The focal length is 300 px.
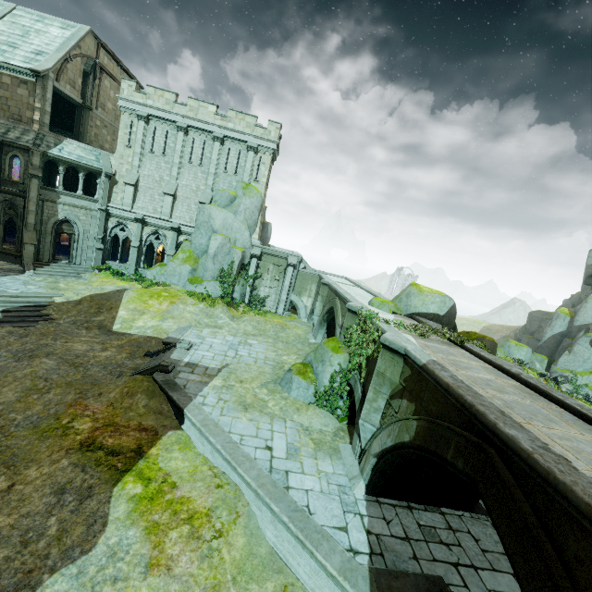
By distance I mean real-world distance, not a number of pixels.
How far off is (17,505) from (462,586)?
11.9 meters

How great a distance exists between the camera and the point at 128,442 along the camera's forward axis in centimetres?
1043

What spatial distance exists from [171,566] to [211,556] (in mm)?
951

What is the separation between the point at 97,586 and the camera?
6656 mm

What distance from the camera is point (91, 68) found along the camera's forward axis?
26141 millimetres

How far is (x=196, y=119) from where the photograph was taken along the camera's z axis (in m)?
25.9

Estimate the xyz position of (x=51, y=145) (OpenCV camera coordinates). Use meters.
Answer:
(-19.26, -11.83, 23.30)

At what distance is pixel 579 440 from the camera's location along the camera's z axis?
596 cm

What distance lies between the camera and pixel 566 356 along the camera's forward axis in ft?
104

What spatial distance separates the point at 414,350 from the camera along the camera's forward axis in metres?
8.87

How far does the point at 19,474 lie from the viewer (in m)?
8.88

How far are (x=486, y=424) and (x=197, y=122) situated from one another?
29690 millimetres

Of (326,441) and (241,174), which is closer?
(326,441)

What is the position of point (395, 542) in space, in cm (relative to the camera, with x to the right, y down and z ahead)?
(275, 681, 817)

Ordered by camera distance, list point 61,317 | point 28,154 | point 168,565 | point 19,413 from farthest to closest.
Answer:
point 28,154
point 61,317
point 19,413
point 168,565

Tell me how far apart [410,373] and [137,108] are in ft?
99.1

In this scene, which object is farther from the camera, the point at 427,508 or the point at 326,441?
the point at 326,441

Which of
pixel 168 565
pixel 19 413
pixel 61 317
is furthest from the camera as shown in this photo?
pixel 61 317

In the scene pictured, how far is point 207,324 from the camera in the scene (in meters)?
21.7

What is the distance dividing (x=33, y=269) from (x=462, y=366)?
29.8 m

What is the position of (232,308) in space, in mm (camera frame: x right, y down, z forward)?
(-5579, 1100, 26062)

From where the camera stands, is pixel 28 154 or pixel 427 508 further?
pixel 28 154

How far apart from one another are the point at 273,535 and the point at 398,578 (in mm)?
3327
